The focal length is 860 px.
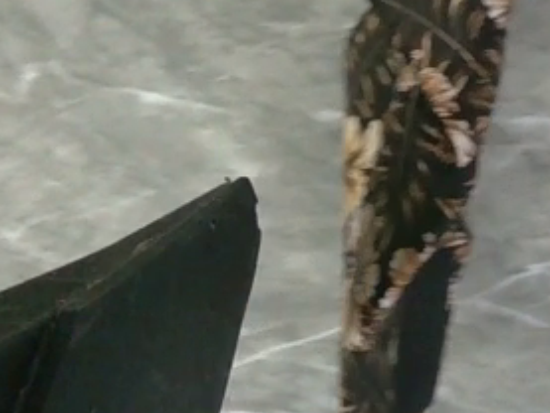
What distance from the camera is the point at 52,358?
9.4cm

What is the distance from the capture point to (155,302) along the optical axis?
116mm

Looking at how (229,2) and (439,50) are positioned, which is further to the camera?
(229,2)

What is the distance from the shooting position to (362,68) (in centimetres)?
20.2

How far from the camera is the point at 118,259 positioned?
4.60 inches

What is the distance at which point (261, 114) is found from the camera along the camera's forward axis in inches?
9.05

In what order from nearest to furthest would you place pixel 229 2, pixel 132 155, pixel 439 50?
pixel 439 50
pixel 229 2
pixel 132 155

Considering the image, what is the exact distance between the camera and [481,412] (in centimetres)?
30.6

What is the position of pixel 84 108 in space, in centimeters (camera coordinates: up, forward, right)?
(2.5, 23.3, -4.6)

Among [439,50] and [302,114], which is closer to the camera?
[439,50]

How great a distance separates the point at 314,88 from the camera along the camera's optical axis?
0.223 m

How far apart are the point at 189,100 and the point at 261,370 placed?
107 millimetres

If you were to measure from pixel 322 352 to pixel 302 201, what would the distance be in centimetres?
6.4

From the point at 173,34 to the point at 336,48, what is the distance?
0.127 ft

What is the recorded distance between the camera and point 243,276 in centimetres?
15.0

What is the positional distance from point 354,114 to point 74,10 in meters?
0.069

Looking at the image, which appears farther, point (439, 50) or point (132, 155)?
point (132, 155)

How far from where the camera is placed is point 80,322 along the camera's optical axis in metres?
0.098

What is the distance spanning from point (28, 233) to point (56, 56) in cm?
6.0

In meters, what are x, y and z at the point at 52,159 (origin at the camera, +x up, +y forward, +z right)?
(0.013, 0.246, -0.056)

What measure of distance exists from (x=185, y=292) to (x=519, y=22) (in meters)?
0.120

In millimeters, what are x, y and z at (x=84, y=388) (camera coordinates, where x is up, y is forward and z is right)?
(-18, 100, -19)

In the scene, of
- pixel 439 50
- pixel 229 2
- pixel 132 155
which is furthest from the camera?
pixel 132 155
